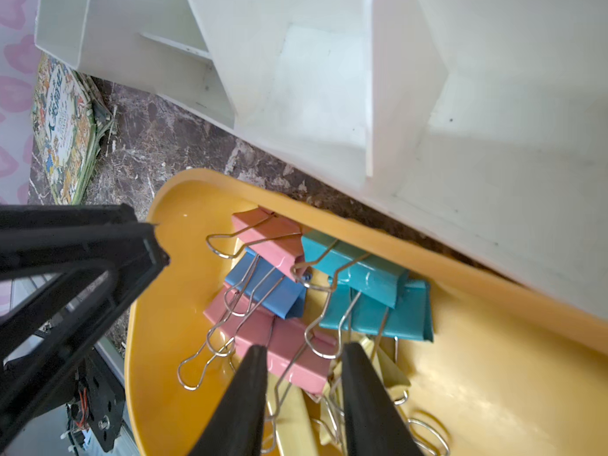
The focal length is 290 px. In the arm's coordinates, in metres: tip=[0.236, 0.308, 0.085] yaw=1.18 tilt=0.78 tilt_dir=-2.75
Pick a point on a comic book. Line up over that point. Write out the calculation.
Comic book: at (65, 126)
Going straight down, the gripper lands at: (366, 315)
Gap right in the image ≈ -0.420 m
Gap up in the image ≈ 0.149 m
Image right, in the arm's axes = (cos(yaw), sin(yaw)) = (cos(1.18), sin(1.18)) = (0.381, 0.925)
Image up, in the arm's axes = (-sin(yaw), cos(yaw)) = (-0.925, 0.381)
Move = gap right × image right + gap up × image up = -0.420 × (0.381, 0.925) + 0.149 × (-0.925, 0.381) = (-0.298, -0.332) m
Goal = tip + move = (0.236, 0.308) + (-0.298, -0.332) = (-0.062, -0.024) m
Length of the move = √((-0.298)² + (-0.332)²) = 0.446 m
Already lined up (within 0.02 m)? 0.446 ≥ 0.02, so no
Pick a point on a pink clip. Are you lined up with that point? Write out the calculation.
Pink clip: at (300, 361)
Going straight down, the gripper lands at: (366, 315)
Gap right in the image ≈ -0.033 m
Gap up in the image ≈ -0.025 m
Image right, in the arm's axes = (cos(yaw), sin(yaw)) = (cos(1.18), sin(1.18)) = (0.381, 0.925)
Image up, in the arm's axes = (-sin(yaw), cos(yaw)) = (-0.925, 0.381)
Move = gap right × image right + gap up × image up = -0.033 × (0.381, 0.925) + (-0.025) × (-0.925, 0.381) = (0.011, -0.040) m
Goal = tip + move = (0.236, 0.308) + (0.011, -0.040) = (0.247, 0.268) m
Length of the move = √(0.011² + (-0.040)²) = 0.041 m
Lined up (within 0.02 m)? 0.041 ≥ 0.02, so no
